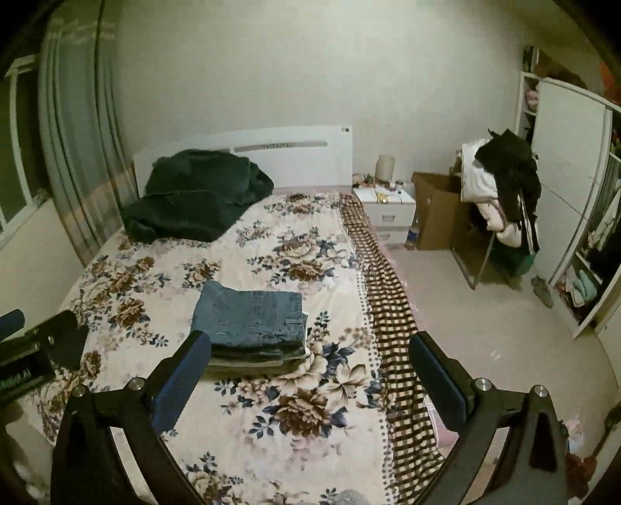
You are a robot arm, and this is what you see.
Input: Is the separation between the spot at (x=146, y=126) and the camera under 100 cm? Write 1 for yes and 0 for no.
Output: 0
Input: Which is further into the scene, the spot at (x=337, y=230) or the spot at (x=448, y=439)? Reply in plain English.
Output: My answer is the spot at (x=337, y=230).
Input: In terms of distance from the camera, by what margin does the spot at (x=410, y=157) exceed the spot at (x=228, y=398) in centimetres? No need to be exact. Reply in plain English.
Output: The spot at (x=410, y=157) sits 121 cm further back.
Input: Which object has the greater depth, the spot at (x=144, y=237) or the spot at (x=319, y=180)? Reply in plain English.
Output: I think the spot at (x=319, y=180).
Input: Straight-line distance, the spot at (x=337, y=230) to the spot at (x=410, y=157) in centimetres? No need to be exact. Reply in plain English.
Output: That's roughly 118 cm.
Input: Q: distance between the spot at (x=319, y=180) and the spot at (x=144, y=237) in centimetres? No need to be exact. Reply in plain English.
Output: Just about 134 cm.
